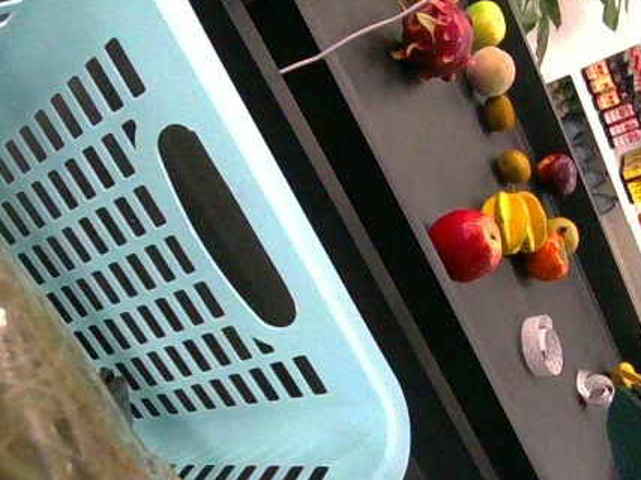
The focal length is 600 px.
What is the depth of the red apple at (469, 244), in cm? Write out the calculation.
Real size ≈ 9.0 cm
Edges: (453, 212), (484, 274)
Apparent size = √((484 − 453)² + (274 − 212)²) = 69 px
Depth = focal length × real size / apparent size = 600 × 9.0 / 69 = 78.3 cm
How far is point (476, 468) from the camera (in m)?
0.628
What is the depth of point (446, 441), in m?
0.623
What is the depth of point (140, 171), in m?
0.278
